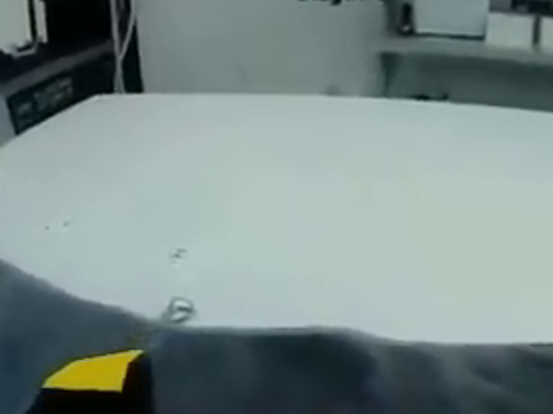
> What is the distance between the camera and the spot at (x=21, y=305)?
39 cm
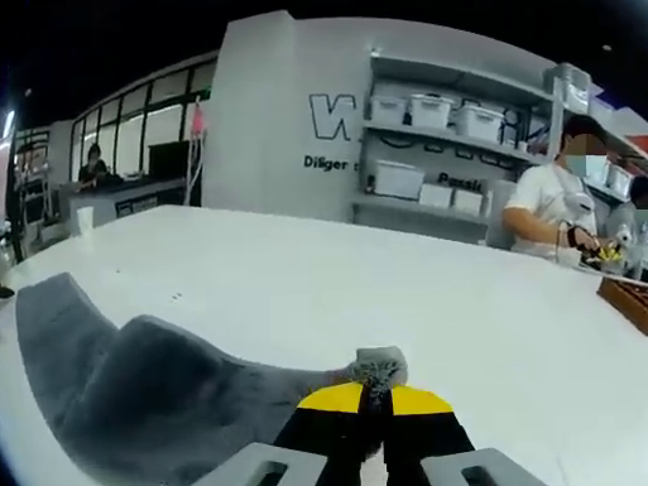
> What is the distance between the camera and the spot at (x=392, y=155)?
232 cm
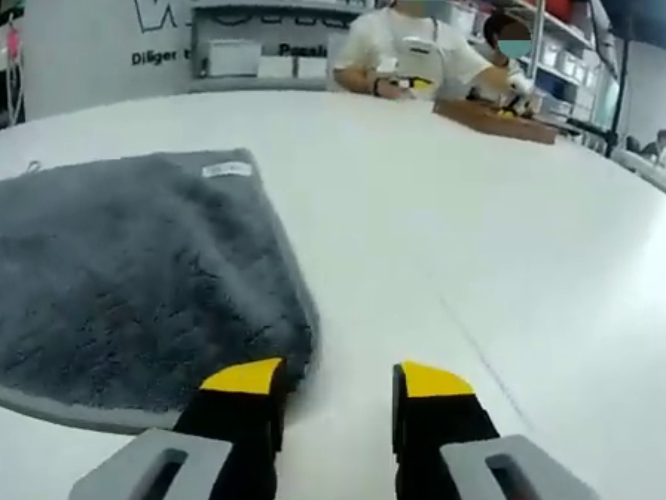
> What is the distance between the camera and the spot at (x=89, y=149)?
38 cm
